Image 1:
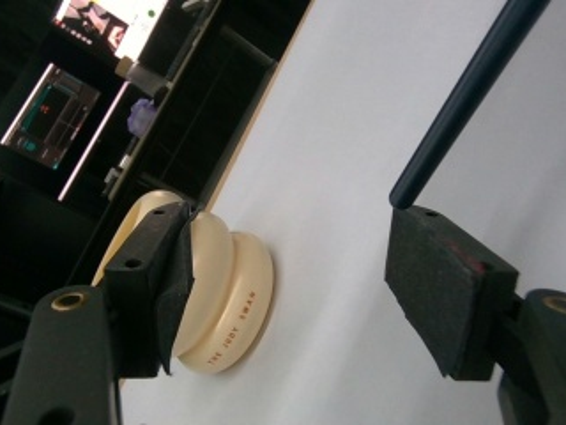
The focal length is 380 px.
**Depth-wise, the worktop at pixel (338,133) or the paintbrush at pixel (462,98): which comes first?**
The paintbrush

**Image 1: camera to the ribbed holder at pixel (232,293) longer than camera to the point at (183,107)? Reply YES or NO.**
NO

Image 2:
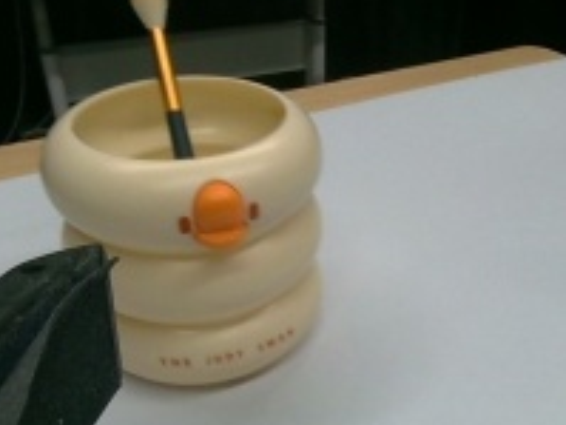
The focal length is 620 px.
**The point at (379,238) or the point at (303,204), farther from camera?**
The point at (379,238)

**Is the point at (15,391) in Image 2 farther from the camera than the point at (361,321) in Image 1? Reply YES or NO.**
NO

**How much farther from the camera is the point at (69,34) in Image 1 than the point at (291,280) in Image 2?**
119.5 cm

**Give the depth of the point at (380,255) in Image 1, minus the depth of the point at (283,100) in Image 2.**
-5.4 cm

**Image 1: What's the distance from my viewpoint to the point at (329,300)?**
~20.4 cm

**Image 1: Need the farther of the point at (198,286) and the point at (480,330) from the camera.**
The point at (198,286)

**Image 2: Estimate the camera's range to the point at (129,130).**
~26.1 cm

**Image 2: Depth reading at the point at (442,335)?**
~27.1 cm

